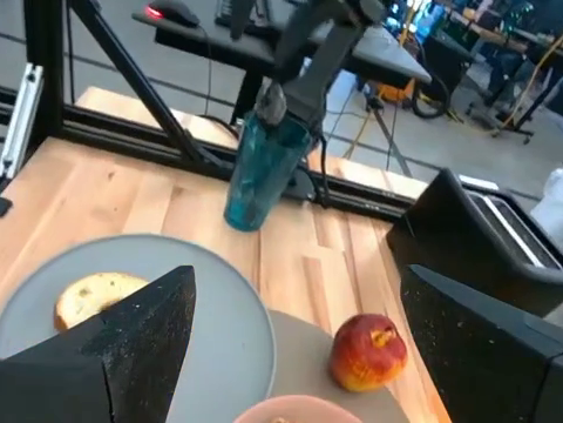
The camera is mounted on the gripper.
From this vantage point, how far off is the point at (393, 344)?
[A] 82.6 cm
[B] 38.5 cm
B
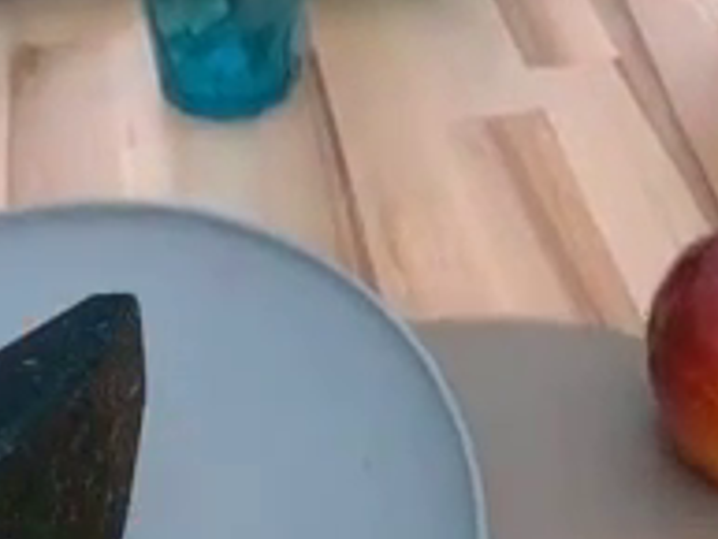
From this vantage point, how far off is the point at (474, 354)?
[A] 63.1 cm
[B] 43.9 cm
B
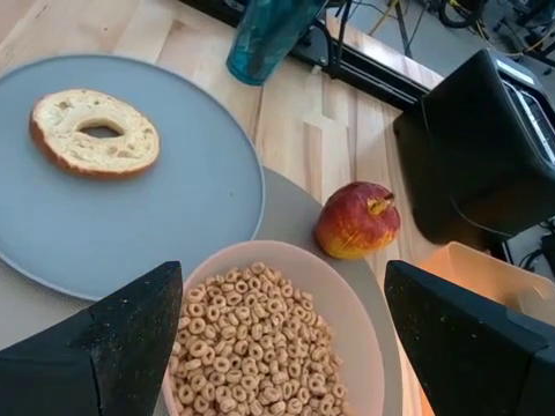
From this vantage point, how far off is the point at (349, 62)?
[A] 154.2 cm
[B] 62.7 cm
[C] 98.3 cm
B
